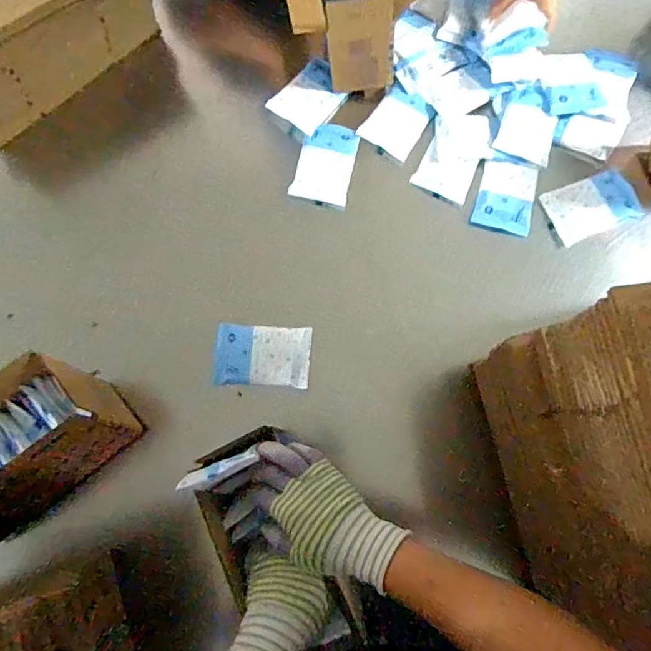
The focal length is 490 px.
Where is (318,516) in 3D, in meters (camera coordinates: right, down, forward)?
(-0.008, 0.189, 0.484)

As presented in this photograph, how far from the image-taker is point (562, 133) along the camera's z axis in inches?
31.52

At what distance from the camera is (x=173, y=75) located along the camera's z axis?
3.147ft

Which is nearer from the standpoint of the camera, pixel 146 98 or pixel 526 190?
pixel 526 190

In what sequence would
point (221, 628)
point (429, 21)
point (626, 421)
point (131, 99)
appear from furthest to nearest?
point (131, 99)
point (429, 21)
point (221, 628)
point (626, 421)

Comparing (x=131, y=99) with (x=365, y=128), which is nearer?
(x=365, y=128)

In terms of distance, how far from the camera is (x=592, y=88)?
801 mm

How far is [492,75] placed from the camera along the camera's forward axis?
797 mm

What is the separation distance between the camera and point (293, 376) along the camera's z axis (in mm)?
703

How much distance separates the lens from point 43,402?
1.912 ft

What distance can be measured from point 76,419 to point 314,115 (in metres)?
0.588

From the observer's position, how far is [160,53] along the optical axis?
0.907 metres

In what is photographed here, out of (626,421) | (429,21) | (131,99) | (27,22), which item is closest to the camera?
(626,421)

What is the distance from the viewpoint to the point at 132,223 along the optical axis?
1.156 m

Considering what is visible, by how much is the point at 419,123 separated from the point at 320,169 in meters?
0.185

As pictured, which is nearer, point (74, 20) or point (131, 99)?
point (74, 20)

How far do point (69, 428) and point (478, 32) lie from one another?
0.851 meters

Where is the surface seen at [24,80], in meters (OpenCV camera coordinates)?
(-0.471, -0.382, 0.765)

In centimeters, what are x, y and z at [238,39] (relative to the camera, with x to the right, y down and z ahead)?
(-17.8, -57.9, 100.0)

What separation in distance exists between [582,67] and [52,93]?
89.4cm

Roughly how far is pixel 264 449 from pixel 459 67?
70.5 centimetres

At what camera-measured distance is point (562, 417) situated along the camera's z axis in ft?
1.684

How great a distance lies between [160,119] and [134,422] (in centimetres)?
64.6
